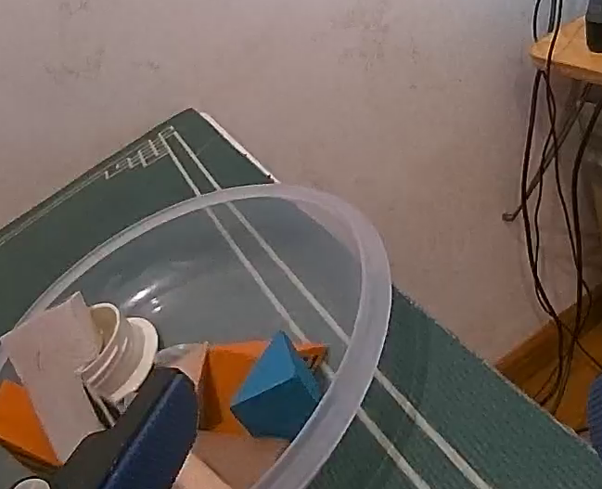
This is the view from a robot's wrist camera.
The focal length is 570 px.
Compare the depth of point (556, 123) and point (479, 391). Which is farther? Point (556, 123) sits farther back.
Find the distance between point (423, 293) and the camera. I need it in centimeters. 80.4 centimetres from the camera.
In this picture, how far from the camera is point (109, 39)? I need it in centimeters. About 55.3 centimetres from the camera.
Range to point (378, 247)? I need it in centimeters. It's about 21.9 centimetres away.
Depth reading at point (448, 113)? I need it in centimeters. 70.4 centimetres from the camera.
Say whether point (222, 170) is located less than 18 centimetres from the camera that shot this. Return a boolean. False
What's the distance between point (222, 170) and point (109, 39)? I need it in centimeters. Looks like 24.6 centimetres.
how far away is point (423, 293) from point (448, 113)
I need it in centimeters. That's roughly 26.0 centimetres.
